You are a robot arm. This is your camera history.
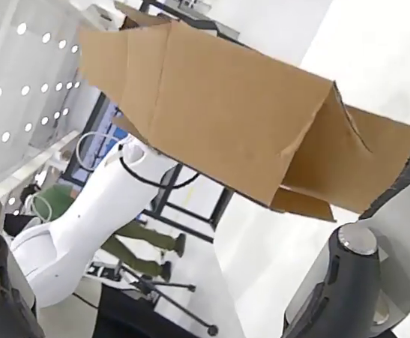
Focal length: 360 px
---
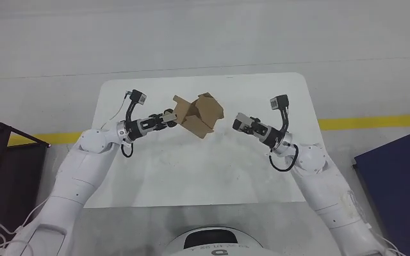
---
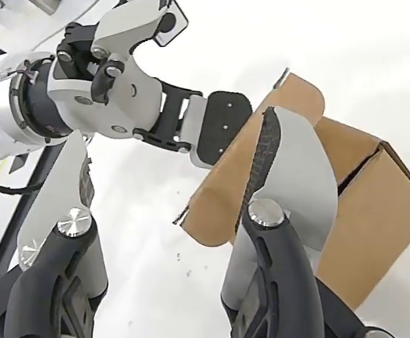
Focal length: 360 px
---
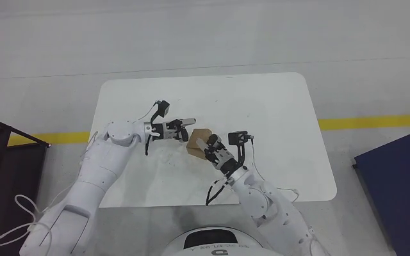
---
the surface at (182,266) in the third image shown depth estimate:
32 centimeters
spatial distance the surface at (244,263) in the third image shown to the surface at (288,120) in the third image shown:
5 centimeters
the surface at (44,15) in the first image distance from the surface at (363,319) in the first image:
618 centimeters
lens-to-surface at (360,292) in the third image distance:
20 centimeters
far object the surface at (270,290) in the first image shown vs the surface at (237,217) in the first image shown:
the surface at (237,217) in the first image shown
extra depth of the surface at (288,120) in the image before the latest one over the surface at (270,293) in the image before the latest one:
4 centimeters
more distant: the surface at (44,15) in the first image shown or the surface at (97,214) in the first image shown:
the surface at (44,15) in the first image shown
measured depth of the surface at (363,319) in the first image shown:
8 centimeters
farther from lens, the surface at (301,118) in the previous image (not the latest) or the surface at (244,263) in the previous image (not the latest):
the surface at (301,118) in the previous image (not the latest)
